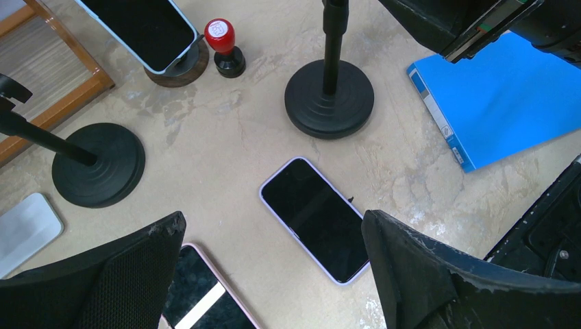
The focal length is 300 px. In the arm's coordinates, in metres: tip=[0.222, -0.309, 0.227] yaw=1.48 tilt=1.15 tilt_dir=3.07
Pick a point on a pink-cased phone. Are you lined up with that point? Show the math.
Pink-cased phone: pixel (194, 246)
Where the gripper would land if it went straight down: (293, 245)
Offset right in the image ≈ -0.114 m
Offset up in the image ≈ -0.003 m
Image right, in the arm's axes = (cos(yaw), sin(yaw)) = (cos(1.48), sin(1.48)) = (0.091, 0.996)
Image up, in the arm's axes = (-sin(yaw), cos(yaw)) = (-0.996, 0.091)
Move = offset right · image right + offset up · image up = -0.114 · (0.091, 0.996) + (-0.003) · (-0.996, 0.091) = (-0.007, -0.114) m
New position = tip + move = (0.222, -0.309) + (-0.007, -0.114) = (0.215, -0.423) m
Distance to move = √((-0.007)² + (-0.114)²) = 0.114 m
Lined up (within 0.02 m)? 0.114 ≥ 0.02, so no
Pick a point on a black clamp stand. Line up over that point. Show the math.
Black clamp stand: pixel (329, 89)
Where the gripper would land if it went straight down: (293, 245)
Offset right in the image ≈ 0.043 m
Offset up in the image ≈ 0.178 m
Image right, in the arm's axes = (cos(yaw), sin(yaw)) = (cos(1.48), sin(1.48)) = (0.091, 0.996)
Image up, in the arm's axes = (-sin(yaw), cos(yaw)) = (-0.996, 0.091)
Move = offset right · image right + offset up · image up = 0.043 · (0.091, 0.996) + 0.178 · (-0.996, 0.091) = (-0.173, 0.059) m
New position = tip + move = (0.222, -0.309) + (-0.173, 0.059) = (0.049, -0.250) m
Distance to move = √((-0.173)² + 0.059²) = 0.183 m
Lined up before the move (within 0.02 m)? 0.183 ≥ 0.02, so no
